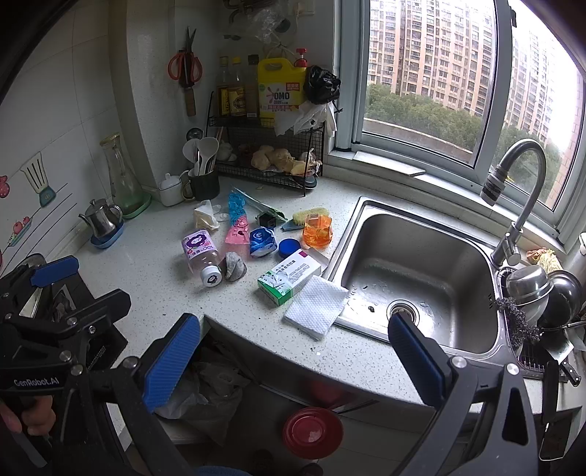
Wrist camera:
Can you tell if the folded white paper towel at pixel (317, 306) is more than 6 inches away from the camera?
yes

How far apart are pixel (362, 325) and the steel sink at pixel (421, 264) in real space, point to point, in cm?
The distance is about 41.1 centimeters.

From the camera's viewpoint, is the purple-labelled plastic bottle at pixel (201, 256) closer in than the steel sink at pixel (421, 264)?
yes

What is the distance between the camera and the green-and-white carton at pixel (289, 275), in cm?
I'd say 39.5 centimeters.

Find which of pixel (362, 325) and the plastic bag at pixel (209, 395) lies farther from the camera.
The plastic bag at pixel (209, 395), I'd say.

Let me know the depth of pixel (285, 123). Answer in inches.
It's about 20.1 inches away.

